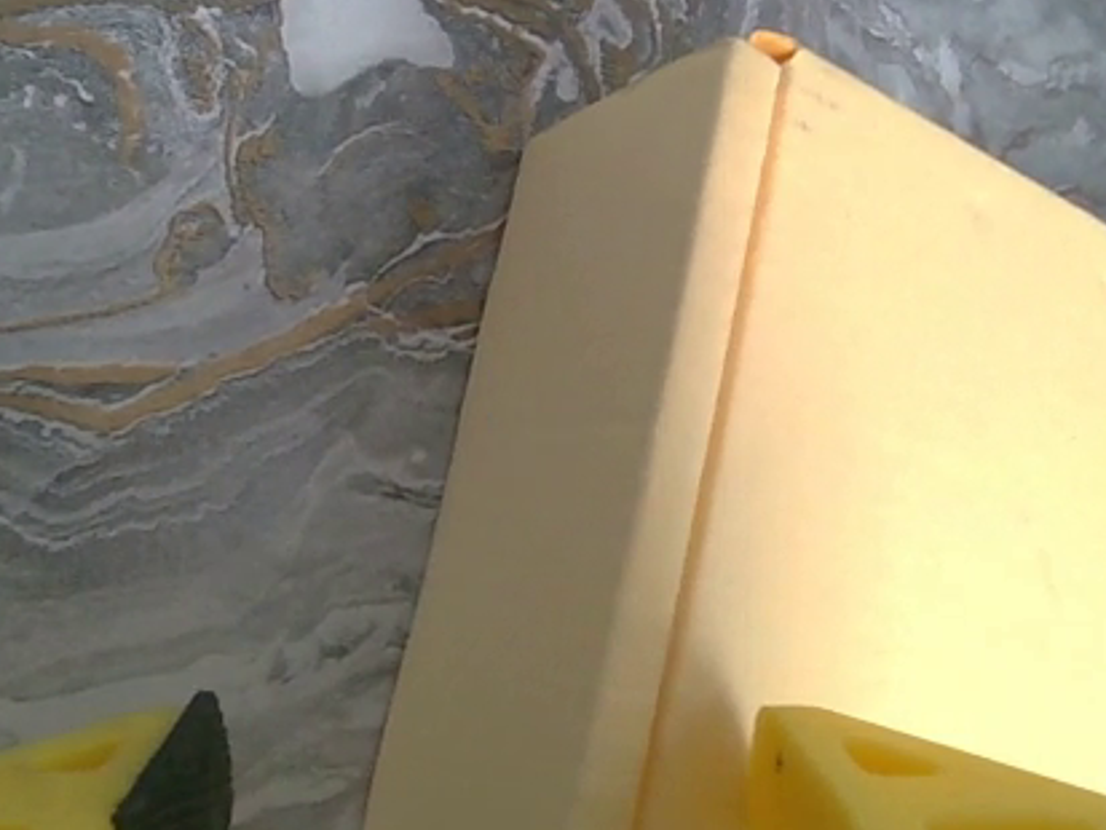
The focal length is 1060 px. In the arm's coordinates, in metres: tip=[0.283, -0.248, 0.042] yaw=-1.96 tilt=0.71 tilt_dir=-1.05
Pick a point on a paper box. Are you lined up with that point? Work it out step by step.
Paper box: at (986, 424)
Going straight down, the gripper lands at: (474, 764)
Gap right in the image ~ 0.053 m
Gap up in the image ~ 0.031 m
Image right, in the arm's axes = (cos(yaw), sin(yaw)) = (cos(-1.96), sin(-1.96)) = (-0.379, -0.925)
Image up, in the arm's axes = (-sin(yaw), cos(yaw)) = (0.925, -0.379)
Move = gap right * image right + gap up * image up = 0.053 * (-0.379, -0.925) + 0.031 * (0.925, -0.379) = (0.009, -0.061) m
Goal = tip + move = (0.283, -0.248) + (0.009, -0.061) = (0.292, -0.309) m
Distance to move = sqrt(0.009**2 + (-0.061)**2) = 0.062 m
Lined up (within 0.02 m)? 0.062 >= 0.02, so no
